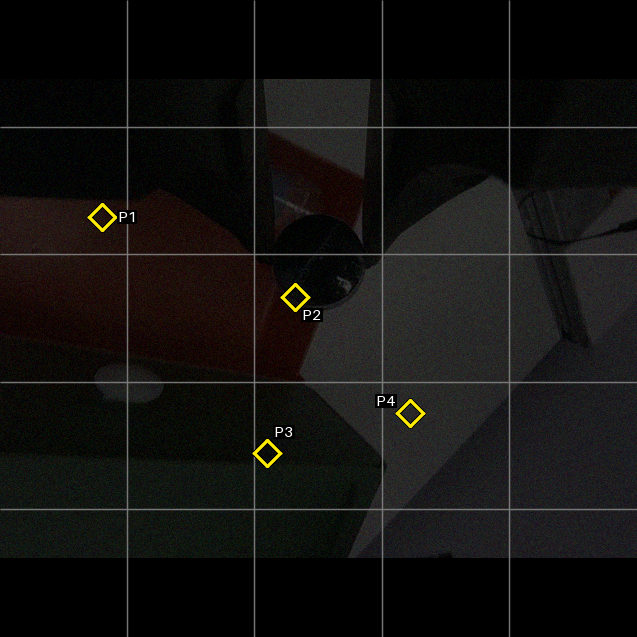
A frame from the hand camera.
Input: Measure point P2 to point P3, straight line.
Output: approximately 5.1cm
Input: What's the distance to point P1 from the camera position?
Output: approximately 20.3cm
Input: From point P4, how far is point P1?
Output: approximately 39.1cm
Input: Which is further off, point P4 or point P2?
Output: point P4
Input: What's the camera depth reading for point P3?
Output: approximately 12.5cm
